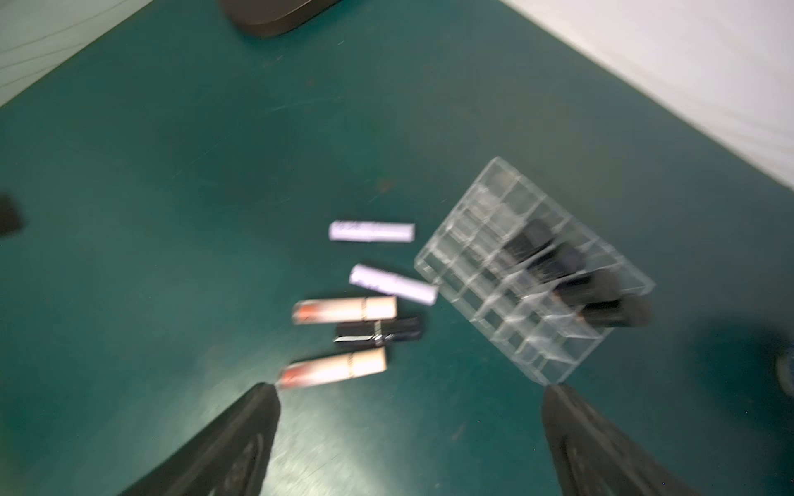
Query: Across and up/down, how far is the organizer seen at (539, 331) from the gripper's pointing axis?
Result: It's 12.5 cm right and 10.1 cm down.
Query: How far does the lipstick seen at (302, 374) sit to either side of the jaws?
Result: It's 9.3 cm left.
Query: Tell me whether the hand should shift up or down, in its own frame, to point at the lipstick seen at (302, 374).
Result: Shift down.
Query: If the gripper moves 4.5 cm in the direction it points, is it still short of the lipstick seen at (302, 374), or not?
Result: Yep.
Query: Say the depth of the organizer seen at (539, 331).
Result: Somewhere near 26.4 cm.
